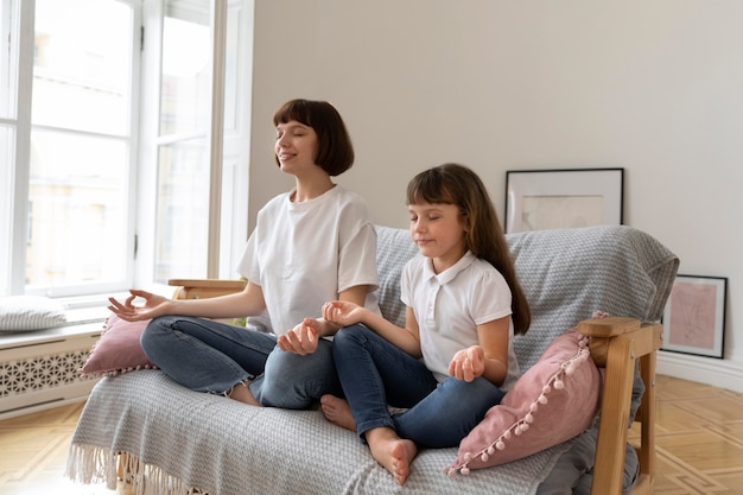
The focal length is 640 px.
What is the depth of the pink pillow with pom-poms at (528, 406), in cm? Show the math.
Edge pixels: (579, 332), (448, 474)
Physical size: about 33.6 cm
Size in pixels = sqrt((579 - 448)^2 + (474 - 332)^2) = 193 px
Depth = focal length * physical size / size in pixels = 640 * 33.6 / 193 = 111.4 cm
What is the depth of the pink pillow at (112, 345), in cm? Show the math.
Edge pixels: (80, 368), (154, 367)
Physical size: about 19.1 cm
Size in pixels = sqrt((154 - 80)^2 + (368 - 367)^2) = 74 px
Depth = focal length * physical size / size in pixels = 640 * 19.1 / 74 = 165.2 cm
